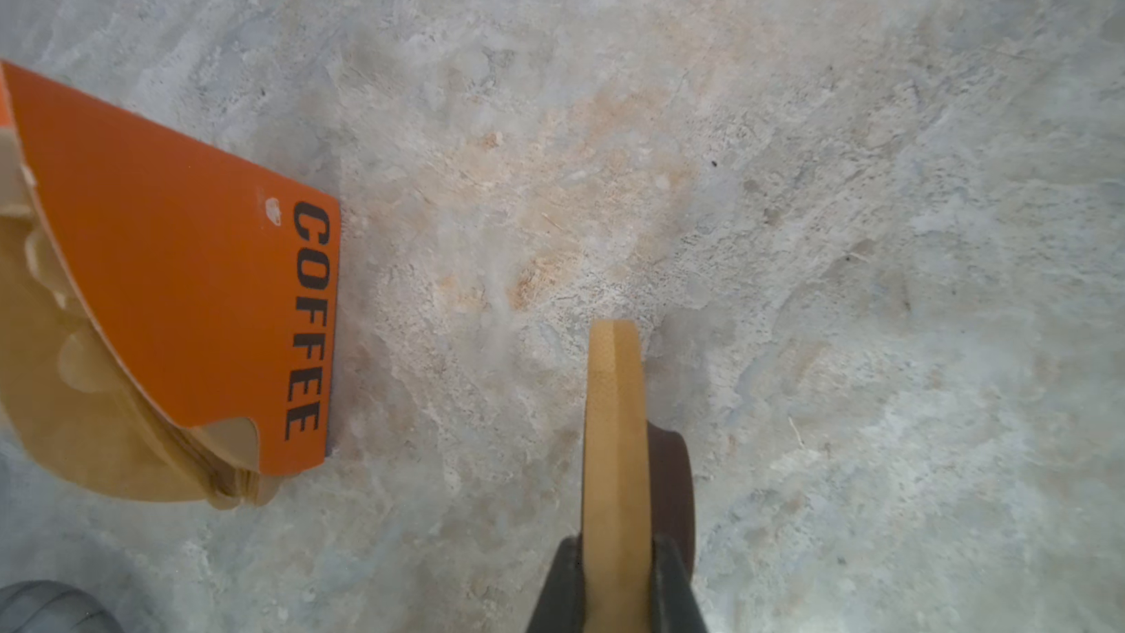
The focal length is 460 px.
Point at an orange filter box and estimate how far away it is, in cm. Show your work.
Position in the image: (197, 242)
Endpoints: (115, 357), (203, 143)
Span in pixels = sqrt((203 - 115)**2 + (357 - 143)**2) = 231 px
Physical span ~ 6.6 cm
Depth = focal length * physical span / span in pixels = 460 * 6.6 / 231 = 13.1 cm
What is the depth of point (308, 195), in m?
0.193
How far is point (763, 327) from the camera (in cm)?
17.8
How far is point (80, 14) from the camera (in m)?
0.247
